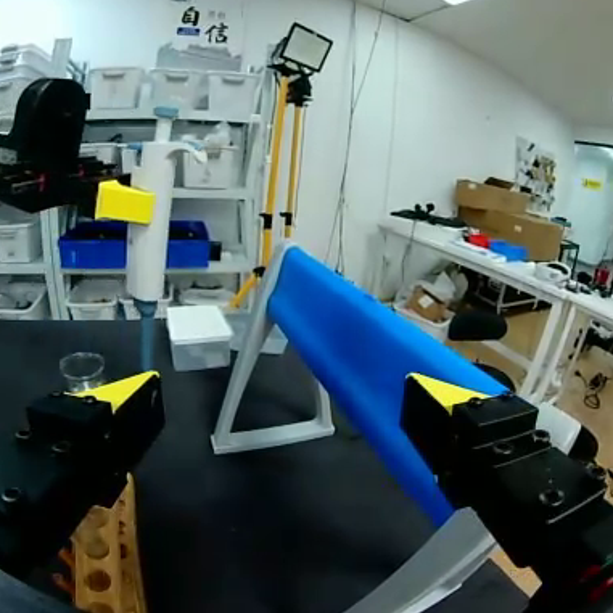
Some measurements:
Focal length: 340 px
Q: How far into the scene is the white box at <198, 329>, counting from the camera? Tell me briefly.
A: The white box at <198, 329> sits 564 millimetres from the camera.
Q: Let's figure out how wide the white box at <198, 329> is. Tell me briefly.
A: Side to side, the width of the white box at <198, 329> is about 103 millimetres.
